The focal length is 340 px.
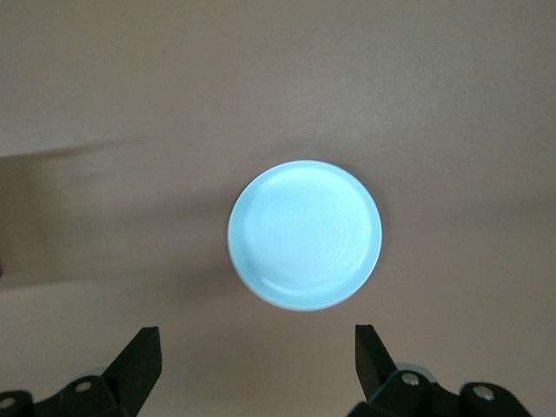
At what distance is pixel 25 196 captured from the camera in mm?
427

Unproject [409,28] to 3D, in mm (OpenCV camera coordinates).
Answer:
(146, -205, 375)

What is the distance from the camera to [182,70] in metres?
0.394

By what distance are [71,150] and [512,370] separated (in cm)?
63.2

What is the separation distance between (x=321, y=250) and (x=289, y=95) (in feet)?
0.627

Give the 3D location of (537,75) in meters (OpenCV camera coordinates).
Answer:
(0.291, -0.153, 0.377)

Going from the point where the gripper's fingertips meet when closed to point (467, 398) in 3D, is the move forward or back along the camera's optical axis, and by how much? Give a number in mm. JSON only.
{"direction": "back", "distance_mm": 69}

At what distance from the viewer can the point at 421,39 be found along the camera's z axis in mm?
377

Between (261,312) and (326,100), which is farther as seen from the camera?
(261,312)

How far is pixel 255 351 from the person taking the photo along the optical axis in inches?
17.63

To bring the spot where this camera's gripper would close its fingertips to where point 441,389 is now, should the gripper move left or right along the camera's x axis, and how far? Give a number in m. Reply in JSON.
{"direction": "right", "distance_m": 0.063}

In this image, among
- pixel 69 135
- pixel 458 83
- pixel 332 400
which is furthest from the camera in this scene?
pixel 332 400

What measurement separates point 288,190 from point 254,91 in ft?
0.404

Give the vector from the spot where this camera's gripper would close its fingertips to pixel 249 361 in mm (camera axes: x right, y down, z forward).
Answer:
(-30, 145, 287)

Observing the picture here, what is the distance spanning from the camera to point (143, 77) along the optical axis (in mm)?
398

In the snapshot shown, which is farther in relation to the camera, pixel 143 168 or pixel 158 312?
pixel 158 312

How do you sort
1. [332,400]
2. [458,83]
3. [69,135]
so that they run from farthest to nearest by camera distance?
[332,400] → [69,135] → [458,83]

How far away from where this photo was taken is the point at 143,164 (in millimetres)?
414

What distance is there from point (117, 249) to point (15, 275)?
0.149 m

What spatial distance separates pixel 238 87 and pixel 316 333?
0.324 meters

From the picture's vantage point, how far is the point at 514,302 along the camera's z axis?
421 millimetres

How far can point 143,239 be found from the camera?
0.430 meters

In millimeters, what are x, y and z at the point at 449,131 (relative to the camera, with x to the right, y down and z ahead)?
(199, -92, 392)

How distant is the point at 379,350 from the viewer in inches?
4.85

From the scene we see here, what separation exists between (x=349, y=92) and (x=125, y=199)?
304 mm

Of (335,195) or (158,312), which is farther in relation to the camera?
(158,312)

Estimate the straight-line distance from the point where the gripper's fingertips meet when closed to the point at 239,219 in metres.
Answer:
0.257
